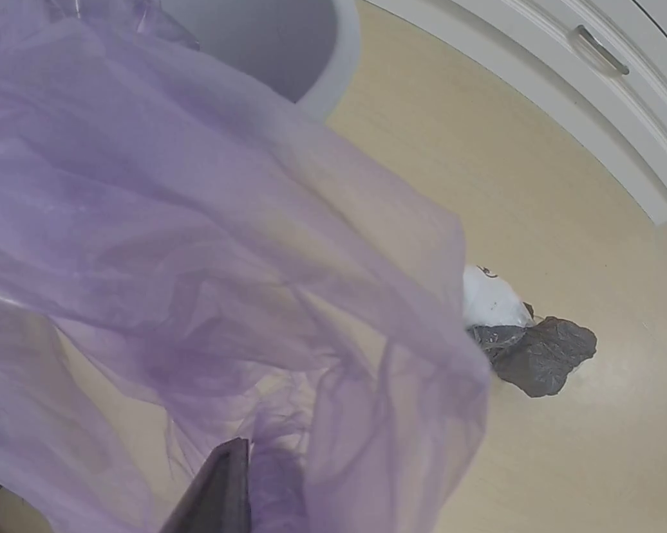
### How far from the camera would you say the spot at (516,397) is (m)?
~0.386 meters

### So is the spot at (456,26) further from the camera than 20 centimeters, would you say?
yes

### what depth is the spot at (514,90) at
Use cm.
~55.8 centimeters

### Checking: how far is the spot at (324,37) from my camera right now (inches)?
~5.5 inches

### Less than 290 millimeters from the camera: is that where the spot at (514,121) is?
no

